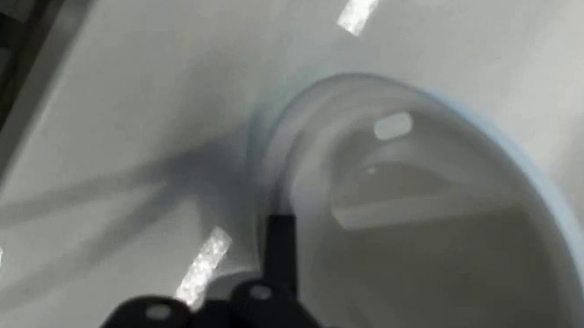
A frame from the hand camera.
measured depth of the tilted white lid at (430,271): 15.8cm
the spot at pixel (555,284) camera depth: 14.2cm
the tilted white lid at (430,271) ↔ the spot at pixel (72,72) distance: 9.5cm
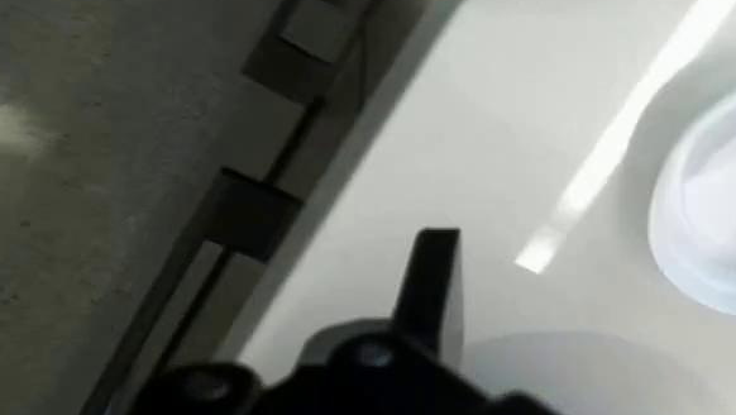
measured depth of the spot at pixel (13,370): 142.5cm
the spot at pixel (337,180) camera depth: 33.0cm
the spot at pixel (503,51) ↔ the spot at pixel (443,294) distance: 17.7cm
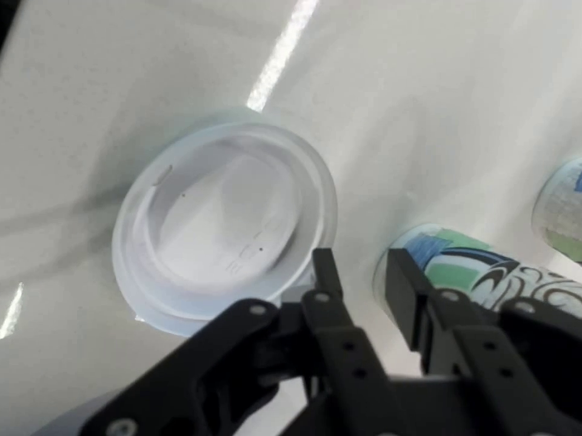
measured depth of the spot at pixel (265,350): 11.6cm
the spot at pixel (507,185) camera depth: 26.7cm
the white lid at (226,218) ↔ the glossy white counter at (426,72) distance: 11.3cm
